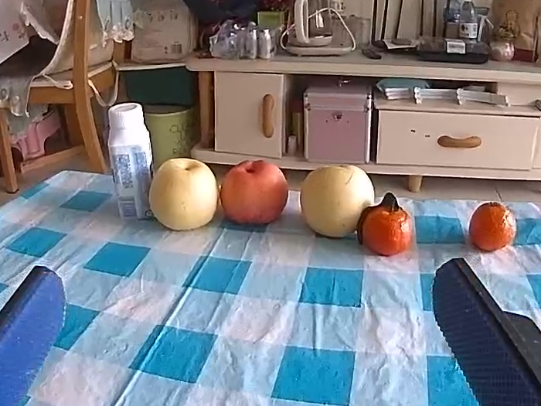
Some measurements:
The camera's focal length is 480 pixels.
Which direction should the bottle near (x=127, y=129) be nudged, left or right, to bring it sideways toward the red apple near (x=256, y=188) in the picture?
Right.
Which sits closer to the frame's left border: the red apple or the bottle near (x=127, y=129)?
The bottle.
